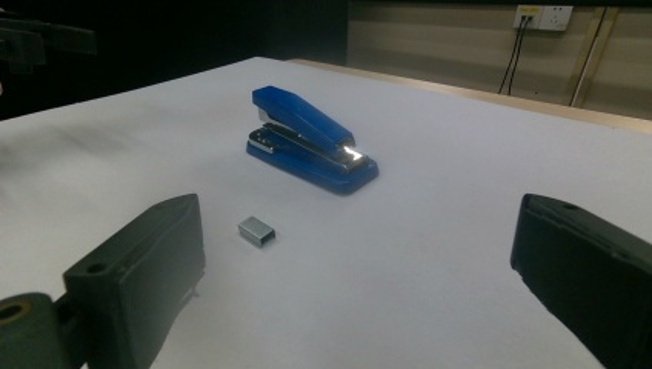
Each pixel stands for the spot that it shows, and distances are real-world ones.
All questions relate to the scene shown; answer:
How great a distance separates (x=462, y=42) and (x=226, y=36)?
37.78 inches

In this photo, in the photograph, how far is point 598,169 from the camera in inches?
10.66

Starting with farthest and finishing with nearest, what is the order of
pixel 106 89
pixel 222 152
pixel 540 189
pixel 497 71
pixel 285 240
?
1. pixel 497 71
2. pixel 106 89
3. pixel 222 152
4. pixel 540 189
5. pixel 285 240

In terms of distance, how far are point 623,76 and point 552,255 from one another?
1492 millimetres

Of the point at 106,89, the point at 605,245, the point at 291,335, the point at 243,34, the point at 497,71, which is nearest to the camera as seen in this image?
the point at 605,245

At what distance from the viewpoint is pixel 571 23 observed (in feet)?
3.784

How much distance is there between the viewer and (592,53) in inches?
45.55

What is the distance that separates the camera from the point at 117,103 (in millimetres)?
485

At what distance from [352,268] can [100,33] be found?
83.6 centimetres

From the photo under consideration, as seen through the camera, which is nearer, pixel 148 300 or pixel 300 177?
pixel 148 300

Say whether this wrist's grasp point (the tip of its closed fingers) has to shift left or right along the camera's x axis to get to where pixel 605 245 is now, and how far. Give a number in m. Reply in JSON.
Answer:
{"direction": "right", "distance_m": 0.043}

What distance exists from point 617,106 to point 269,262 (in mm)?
1489

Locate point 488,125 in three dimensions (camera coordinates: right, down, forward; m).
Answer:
(0.172, -0.062, 0.353)

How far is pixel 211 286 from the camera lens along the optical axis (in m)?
0.192

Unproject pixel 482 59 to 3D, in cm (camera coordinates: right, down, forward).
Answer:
(64.1, -51.1, 136.1)

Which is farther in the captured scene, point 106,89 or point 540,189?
point 106,89

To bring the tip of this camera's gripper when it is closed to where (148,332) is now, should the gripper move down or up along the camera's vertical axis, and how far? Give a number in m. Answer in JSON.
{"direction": "down", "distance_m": 0.023}

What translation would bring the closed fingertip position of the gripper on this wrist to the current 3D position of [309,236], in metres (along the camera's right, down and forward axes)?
(-0.019, 0.028, 0.112)

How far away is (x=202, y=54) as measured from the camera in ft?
3.015

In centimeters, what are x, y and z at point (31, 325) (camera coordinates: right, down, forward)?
(-4.4, 2.1, 4.9)

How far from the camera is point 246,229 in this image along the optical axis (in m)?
0.227

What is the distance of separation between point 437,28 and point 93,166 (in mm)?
1439

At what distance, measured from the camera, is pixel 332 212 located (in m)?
0.244

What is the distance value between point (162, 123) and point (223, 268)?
275 millimetres

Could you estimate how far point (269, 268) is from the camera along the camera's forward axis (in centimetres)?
20.2

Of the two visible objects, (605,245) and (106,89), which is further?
(106,89)

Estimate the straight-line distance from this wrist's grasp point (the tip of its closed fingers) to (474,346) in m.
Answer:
0.101
